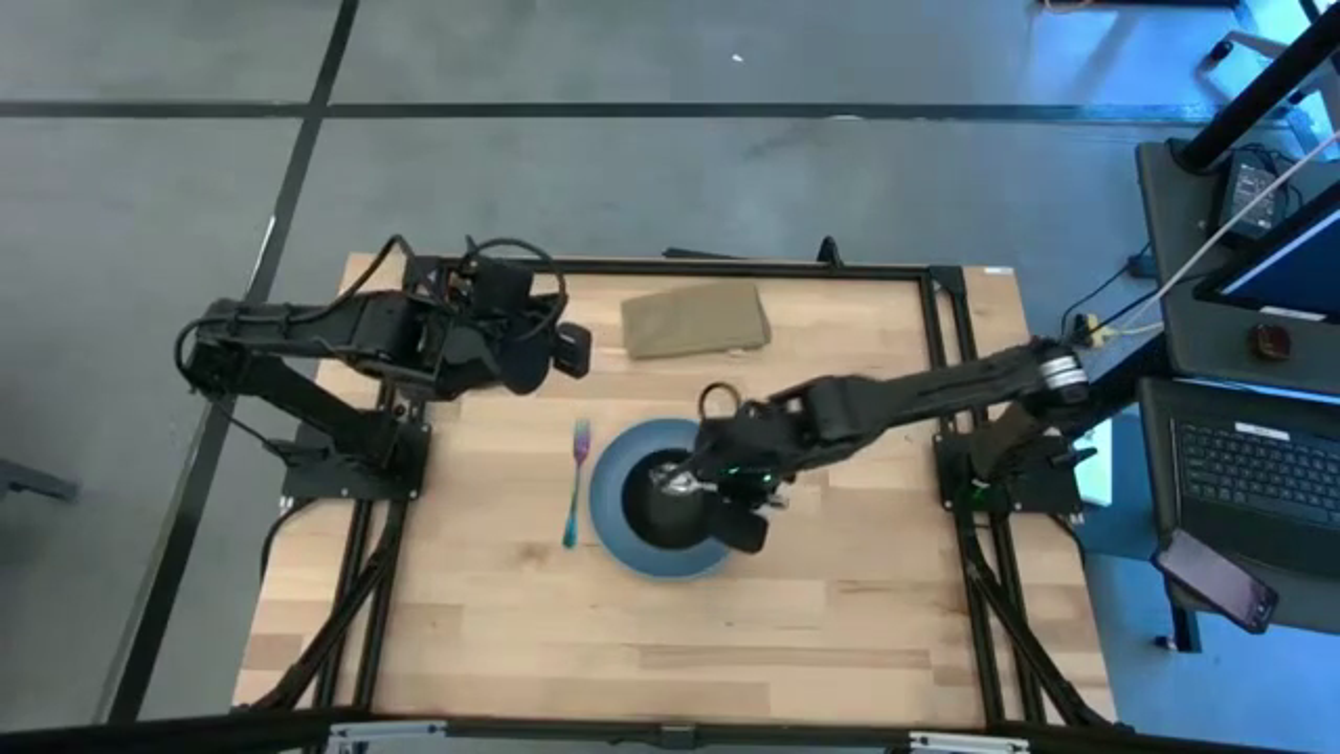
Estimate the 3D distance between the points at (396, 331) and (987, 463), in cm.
75.2
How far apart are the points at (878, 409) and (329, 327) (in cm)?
50.5
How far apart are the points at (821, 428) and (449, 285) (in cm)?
41.9
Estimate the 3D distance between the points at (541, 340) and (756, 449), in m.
0.249
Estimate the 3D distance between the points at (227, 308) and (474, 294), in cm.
22.9
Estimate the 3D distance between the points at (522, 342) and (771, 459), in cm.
27.2
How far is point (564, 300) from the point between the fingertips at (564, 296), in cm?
1.6
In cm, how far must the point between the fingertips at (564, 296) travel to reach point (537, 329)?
9.3
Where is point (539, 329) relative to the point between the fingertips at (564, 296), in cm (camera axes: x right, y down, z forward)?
-1.3, 4.5, -8.1
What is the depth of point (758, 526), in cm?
75.0
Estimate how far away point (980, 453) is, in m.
0.902
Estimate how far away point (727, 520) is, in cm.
73.9
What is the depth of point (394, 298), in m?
0.583
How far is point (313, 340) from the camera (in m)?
0.591
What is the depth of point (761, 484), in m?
0.760
